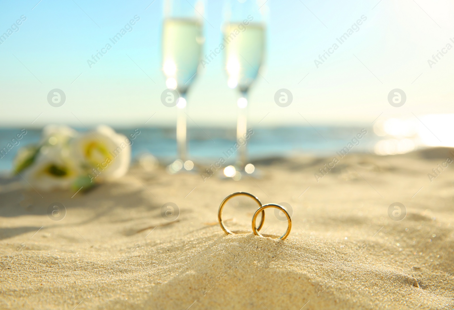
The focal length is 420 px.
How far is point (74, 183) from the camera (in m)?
0.391
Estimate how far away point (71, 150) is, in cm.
39.4
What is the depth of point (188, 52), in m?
0.479
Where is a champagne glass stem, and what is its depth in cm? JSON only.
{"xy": [242, 130], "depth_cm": 50.1}
